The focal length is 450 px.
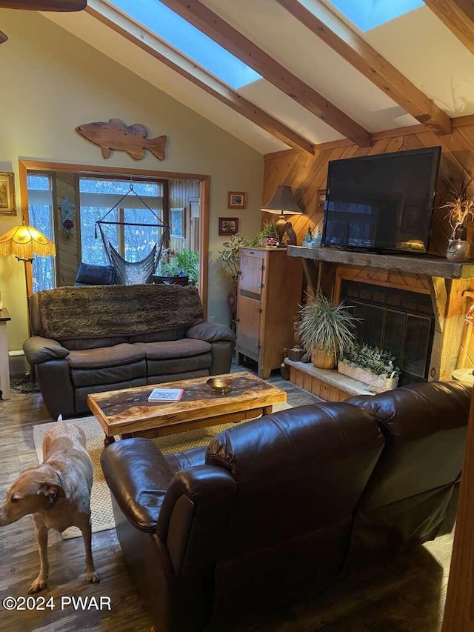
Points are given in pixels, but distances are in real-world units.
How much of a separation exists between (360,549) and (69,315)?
3.06m

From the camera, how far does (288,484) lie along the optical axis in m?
1.37

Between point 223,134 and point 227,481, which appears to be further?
point 223,134

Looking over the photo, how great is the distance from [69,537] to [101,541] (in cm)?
17

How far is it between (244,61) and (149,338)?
2464 millimetres

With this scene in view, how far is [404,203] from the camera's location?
3236 millimetres

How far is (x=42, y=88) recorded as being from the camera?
4.19m

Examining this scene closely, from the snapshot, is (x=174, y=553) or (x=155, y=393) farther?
(x=155, y=393)

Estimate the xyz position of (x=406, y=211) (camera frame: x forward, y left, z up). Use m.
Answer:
(3.23, -1.21, 0.75)

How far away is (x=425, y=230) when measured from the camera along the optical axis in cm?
310

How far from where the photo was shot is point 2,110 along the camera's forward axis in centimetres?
407

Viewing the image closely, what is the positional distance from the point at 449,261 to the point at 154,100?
3.43 m

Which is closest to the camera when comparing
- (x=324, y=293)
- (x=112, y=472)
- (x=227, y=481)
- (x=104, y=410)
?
(x=227, y=481)

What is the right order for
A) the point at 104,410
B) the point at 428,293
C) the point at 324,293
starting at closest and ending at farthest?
the point at 104,410, the point at 428,293, the point at 324,293

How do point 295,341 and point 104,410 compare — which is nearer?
point 104,410

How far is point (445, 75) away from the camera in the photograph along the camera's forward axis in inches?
108

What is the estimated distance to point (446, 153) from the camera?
3168 mm

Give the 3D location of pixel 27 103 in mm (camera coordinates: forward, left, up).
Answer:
(4152, 1930, 1961)

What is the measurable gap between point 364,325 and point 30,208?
17.1 feet

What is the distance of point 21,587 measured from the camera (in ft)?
6.32

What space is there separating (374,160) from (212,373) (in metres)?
2.25

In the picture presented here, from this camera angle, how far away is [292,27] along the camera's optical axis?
294 centimetres

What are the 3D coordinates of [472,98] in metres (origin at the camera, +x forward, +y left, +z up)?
(2.81, -1.47, 1.36)
